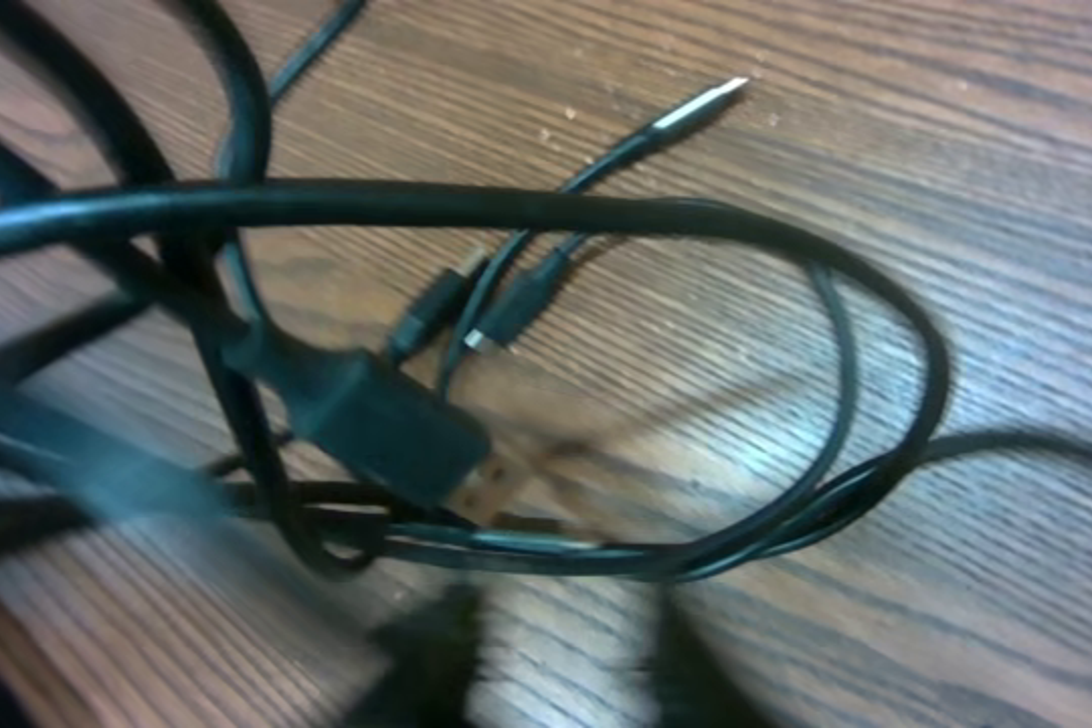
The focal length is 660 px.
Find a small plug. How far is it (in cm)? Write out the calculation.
Position in the image: (526, 296)
Edge pixels: (476, 349), (567, 257)
Size in pixels = sqrt((567 - 476)**2 + (349 - 257)**2) = 129 px
Actual size ~ 4.1 cm
Distance = focal length * actual size / size in pixels = 660 * 4.1 / 129 = 21.0 cm
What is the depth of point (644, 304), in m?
0.192
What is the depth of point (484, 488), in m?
0.198
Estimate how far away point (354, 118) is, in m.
0.249
